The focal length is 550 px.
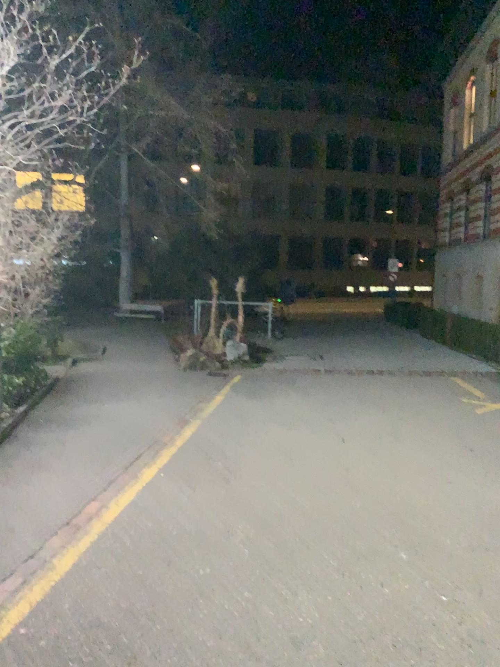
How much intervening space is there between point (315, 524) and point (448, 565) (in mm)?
913

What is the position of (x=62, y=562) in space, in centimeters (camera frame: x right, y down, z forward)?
(-110, 140, 327)

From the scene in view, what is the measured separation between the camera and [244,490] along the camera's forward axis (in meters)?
4.44

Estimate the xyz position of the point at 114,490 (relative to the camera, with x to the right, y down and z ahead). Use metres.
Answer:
(-1.07, 1.31, 4.43)

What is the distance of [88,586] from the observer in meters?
3.01

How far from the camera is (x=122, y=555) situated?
3.36 metres

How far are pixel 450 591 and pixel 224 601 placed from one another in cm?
119

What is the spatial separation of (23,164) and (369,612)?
4.06 m

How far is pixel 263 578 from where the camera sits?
121 inches

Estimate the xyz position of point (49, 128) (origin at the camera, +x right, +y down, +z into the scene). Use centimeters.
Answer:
(-156, -155, 434)

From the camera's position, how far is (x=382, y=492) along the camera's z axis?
14.3ft

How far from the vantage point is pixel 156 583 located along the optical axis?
9.94 feet

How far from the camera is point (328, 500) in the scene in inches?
165

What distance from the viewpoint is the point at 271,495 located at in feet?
14.2

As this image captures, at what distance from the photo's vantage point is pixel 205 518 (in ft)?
12.8
